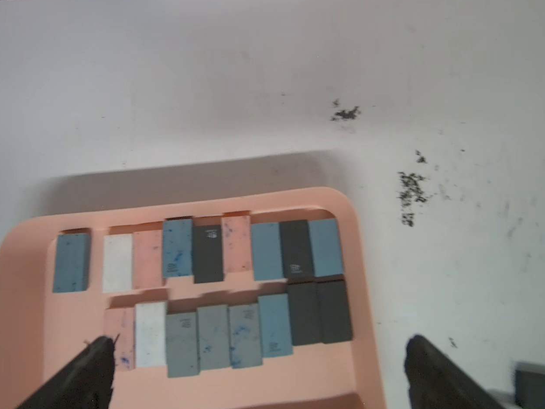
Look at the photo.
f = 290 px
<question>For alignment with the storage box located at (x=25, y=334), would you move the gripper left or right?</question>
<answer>left</answer>
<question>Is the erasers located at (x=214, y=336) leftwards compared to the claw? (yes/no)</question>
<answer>yes</answer>
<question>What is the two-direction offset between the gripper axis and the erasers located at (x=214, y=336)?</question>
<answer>left by 3.8 cm; down by 11.8 cm</answer>
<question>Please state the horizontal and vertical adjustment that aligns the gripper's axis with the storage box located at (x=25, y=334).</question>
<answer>left by 18.1 cm; down by 10.7 cm</answer>
